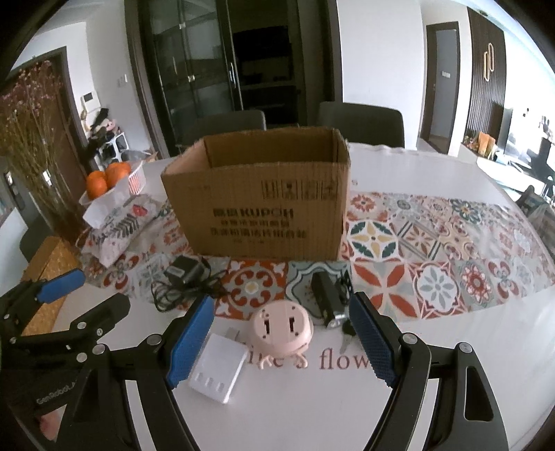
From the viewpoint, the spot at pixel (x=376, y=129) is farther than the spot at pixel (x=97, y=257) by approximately 0.398 metres.
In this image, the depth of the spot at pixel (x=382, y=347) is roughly 0.070 metres.
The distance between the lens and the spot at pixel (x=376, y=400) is 0.165 metres.
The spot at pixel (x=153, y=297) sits 0.286 metres from the camera.
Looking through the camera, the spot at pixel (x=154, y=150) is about 1.558 metres away.
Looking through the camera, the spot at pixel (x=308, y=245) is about 0.282 metres away.
